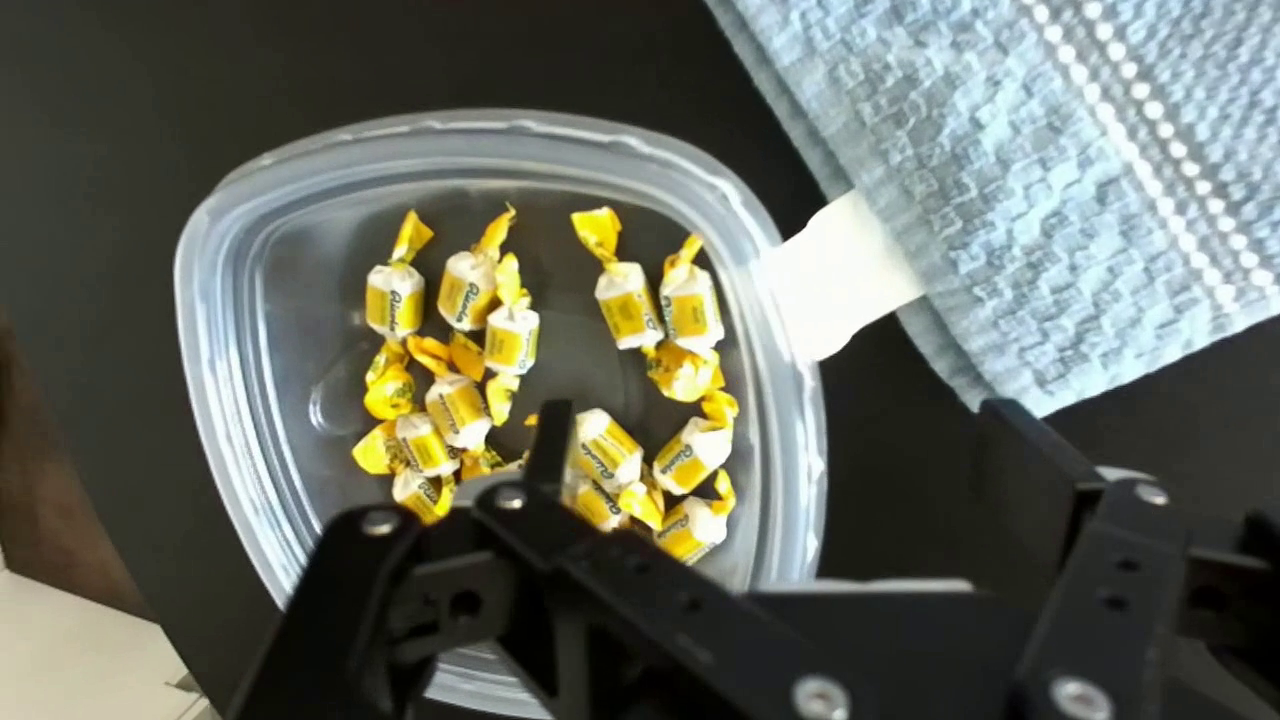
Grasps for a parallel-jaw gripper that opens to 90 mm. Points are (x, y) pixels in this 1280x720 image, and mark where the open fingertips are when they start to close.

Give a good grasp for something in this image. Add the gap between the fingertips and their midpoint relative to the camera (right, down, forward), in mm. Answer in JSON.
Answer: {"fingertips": [[362, 102], [552, 368]], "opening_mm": 90, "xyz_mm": [-52, -35, 209]}

